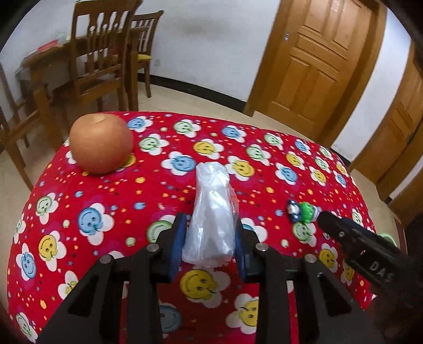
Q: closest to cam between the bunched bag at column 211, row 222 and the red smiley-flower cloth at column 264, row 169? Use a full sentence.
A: For the bunched bag at column 211, row 222 versus the red smiley-flower cloth at column 264, row 169, closer to the camera is the bunched bag.
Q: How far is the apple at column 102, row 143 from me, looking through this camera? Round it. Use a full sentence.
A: The depth of the apple at column 102, row 143 is 5 inches.
